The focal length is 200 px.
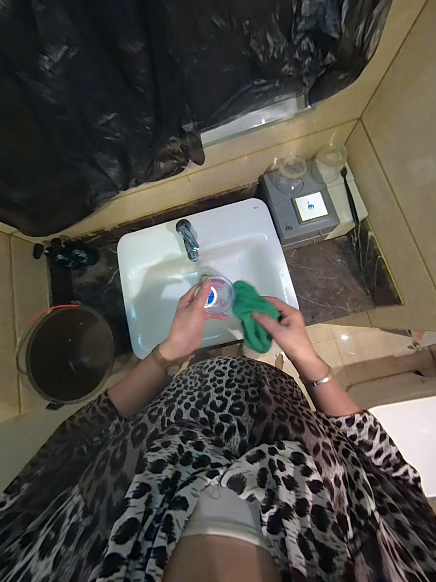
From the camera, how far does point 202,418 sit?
0.222 metres

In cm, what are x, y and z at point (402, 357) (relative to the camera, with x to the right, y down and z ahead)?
(108.0, 39.0, 118.4)

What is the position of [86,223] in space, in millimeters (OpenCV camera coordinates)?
(-438, -224, 672)

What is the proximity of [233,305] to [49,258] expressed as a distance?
722mm

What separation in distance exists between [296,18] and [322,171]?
0.380m

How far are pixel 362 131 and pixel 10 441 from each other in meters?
1.223

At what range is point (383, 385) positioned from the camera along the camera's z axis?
118.1 centimetres

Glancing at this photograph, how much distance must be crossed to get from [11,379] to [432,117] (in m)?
1.126

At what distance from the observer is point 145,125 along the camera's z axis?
37.8cm

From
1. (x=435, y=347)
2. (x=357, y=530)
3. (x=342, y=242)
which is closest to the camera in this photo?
(x=357, y=530)

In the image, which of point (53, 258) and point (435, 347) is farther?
point (435, 347)

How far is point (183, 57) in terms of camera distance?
12.99 inches

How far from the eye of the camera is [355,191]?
0.608 metres

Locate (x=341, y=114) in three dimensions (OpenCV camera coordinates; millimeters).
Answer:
(323, -460, 528)

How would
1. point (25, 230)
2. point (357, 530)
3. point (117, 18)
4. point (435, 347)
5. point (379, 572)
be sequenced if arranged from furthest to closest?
point (435, 347), point (25, 230), point (117, 18), point (357, 530), point (379, 572)

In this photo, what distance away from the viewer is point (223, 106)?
41.7cm

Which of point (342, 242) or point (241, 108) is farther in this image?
point (342, 242)

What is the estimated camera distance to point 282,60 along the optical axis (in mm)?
342

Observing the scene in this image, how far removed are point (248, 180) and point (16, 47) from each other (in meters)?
0.560

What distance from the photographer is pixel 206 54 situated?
1.102 ft

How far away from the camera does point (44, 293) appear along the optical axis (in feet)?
2.283

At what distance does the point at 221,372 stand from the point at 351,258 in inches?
25.61

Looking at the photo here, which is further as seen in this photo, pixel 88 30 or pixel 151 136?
pixel 151 136
